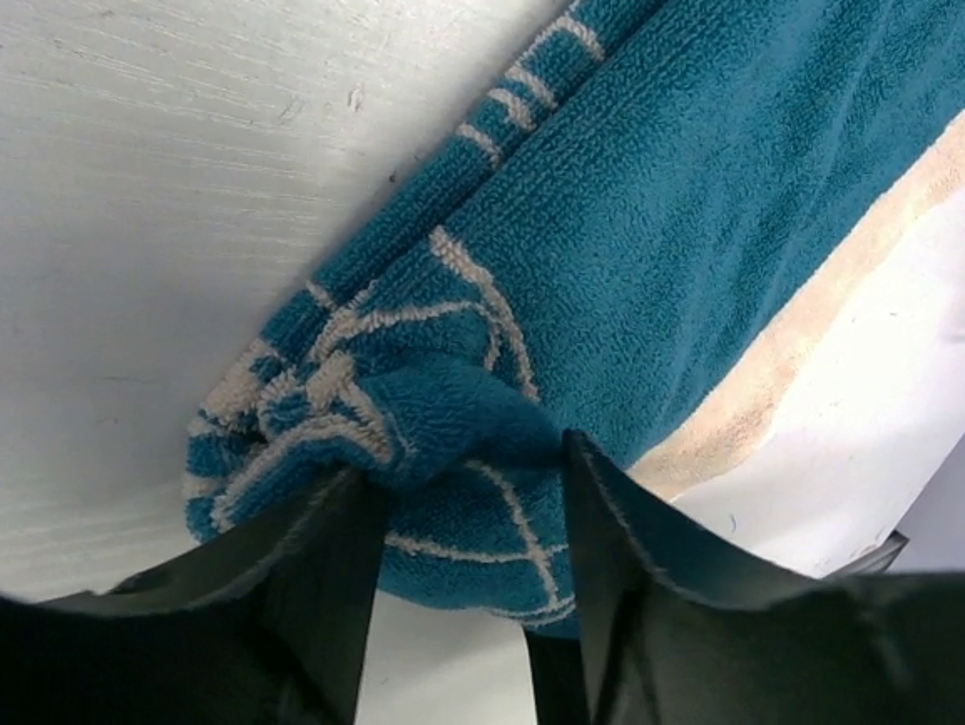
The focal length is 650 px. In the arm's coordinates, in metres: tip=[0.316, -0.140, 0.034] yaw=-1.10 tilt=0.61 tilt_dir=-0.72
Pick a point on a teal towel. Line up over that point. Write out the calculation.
Teal towel: pixel (719, 190)
Where the gripper would land: (476, 436)
Offset right in the image ≈ 0.074 m
Offset up in the image ≈ 0.041 m
Image right, in the arm's axes = (cos(yaw), sin(yaw)) = (cos(-1.10), sin(-1.10)) = (0.454, -0.891)
Image up, in the arm's axes = (-sin(yaw), cos(yaw)) = (0.891, 0.454)
Move = offset right × image right + offset up × image up = 0.074 × (0.454, -0.891) + 0.041 × (0.891, 0.454) = (0.070, -0.047) m
Goal = tip + move = (0.316, -0.140) + (0.070, -0.047) = (0.386, -0.187) m
Distance to move = √(0.070² + (-0.047)²) = 0.084 m
Lined up to begin with (within 0.02 m)? 0.084 ≥ 0.02, so no
